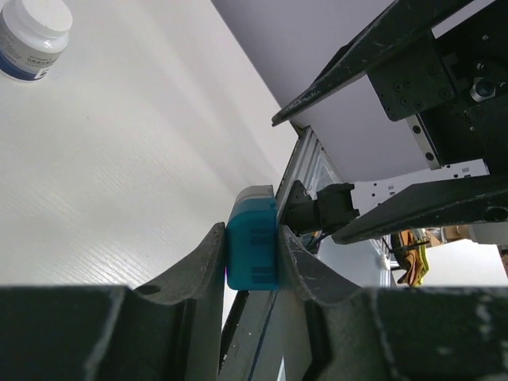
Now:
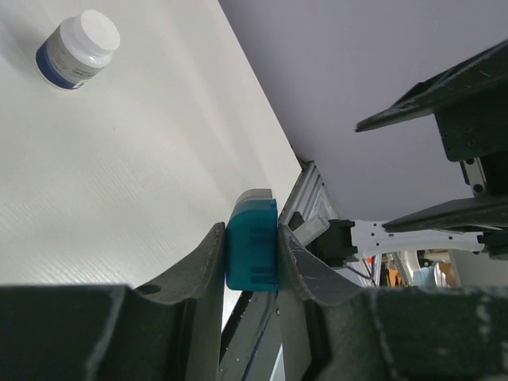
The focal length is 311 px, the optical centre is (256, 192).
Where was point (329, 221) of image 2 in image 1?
[329, 187]
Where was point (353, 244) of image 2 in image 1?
[354, 207]
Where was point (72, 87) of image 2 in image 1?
[33, 78]
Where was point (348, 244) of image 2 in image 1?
[350, 207]
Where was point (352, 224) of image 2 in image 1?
[352, 186]
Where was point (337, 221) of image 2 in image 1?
[337, 185]
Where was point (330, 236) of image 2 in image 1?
[331, 201]
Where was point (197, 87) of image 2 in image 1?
[174, 62]
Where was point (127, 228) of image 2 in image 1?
[117, 219]
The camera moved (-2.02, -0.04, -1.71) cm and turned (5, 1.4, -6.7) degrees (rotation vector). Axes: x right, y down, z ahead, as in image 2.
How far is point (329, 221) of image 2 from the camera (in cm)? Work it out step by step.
Match in image 1: (329, 187)
Lens distortion: small
With the camera's turn undone = (329, 187) rotated by (-5, -1.4, 6.7) degrees = (320, 222)
Disparity in x = 320 − 329 = -9 px, too small to triangulate
Estimated depth ≈ 57.7 cm
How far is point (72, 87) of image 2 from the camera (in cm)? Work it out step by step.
Match in image 1: (33, 78)
Lens distortion: small
With the camera's turn undone = (33, 78) rotated by (-5, -1.4, 6.7) degrees = (42, 81)
Disparity in x = 42 − 72 = -30 px
Pixels from centre = 42 − 256 = -214 px
Depth = (focal length × move right − pixels from centre × move ahead) / disparity = (311 × (-2.02) − (-214) × (-1.71)) / (-30) = (-628.22 − 365.94) / (-30) = -994.16 / (-30) = 33.1 cm
